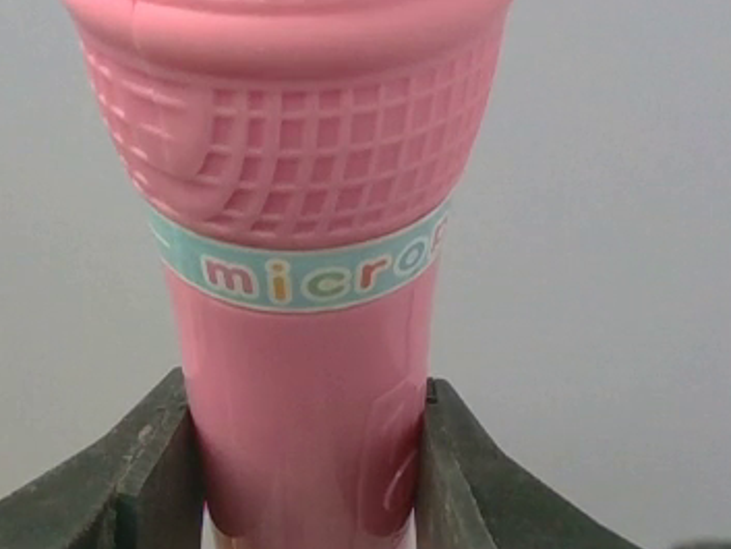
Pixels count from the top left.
* **measured depth of the spot at pixel (512, 328) (mm):** 471
* **foreground pick, the spot at pixel (241, 417) vs the spot at pixel (284, 156):** spot at pixel (284, 156)
* **camera-to-spot at pixel (203, 423) distance (mm):** 119
* **the spot at pixel (187, 386) z-depth (mm):** 120
